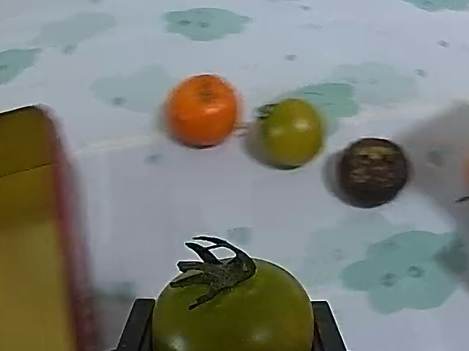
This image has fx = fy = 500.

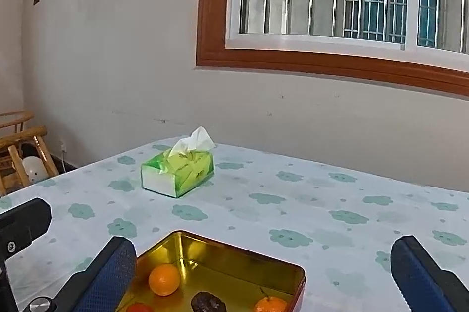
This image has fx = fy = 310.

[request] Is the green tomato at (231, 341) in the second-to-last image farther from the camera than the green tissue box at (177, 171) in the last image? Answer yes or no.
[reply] no
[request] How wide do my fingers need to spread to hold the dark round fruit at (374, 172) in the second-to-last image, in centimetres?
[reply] 3.9 cm
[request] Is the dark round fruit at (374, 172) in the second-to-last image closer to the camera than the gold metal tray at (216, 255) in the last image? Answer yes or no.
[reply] yes
